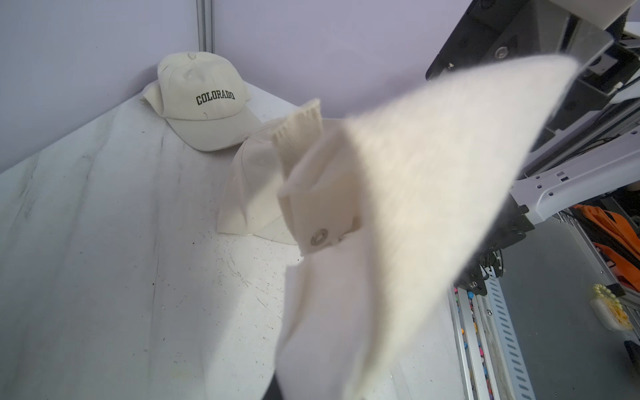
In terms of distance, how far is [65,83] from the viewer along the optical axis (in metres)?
0.355

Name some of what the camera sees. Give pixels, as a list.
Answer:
- held cap (398, 208)

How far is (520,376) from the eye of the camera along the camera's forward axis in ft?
1.229

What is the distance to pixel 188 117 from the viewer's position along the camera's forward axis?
0.444m

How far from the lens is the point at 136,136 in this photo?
403 millimetres

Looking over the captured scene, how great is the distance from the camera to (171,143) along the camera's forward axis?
0.421 m

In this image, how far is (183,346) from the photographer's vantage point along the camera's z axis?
0.849 feet

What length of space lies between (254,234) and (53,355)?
234mm

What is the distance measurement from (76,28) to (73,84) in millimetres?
79

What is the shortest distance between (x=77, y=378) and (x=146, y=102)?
434mm

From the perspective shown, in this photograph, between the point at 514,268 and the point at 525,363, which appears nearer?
the point at 525,363

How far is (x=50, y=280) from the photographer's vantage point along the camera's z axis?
0.826 feet

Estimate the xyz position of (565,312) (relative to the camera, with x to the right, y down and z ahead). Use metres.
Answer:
(0.557, 0.240, 0.497)

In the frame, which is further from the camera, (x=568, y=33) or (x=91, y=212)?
(x=91, y=212)

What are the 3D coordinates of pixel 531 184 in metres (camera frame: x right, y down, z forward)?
(0.367, -0.020, 0.378)

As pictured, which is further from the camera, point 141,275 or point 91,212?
point 91,212

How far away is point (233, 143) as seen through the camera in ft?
1.473

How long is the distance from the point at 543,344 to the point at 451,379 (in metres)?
0.253
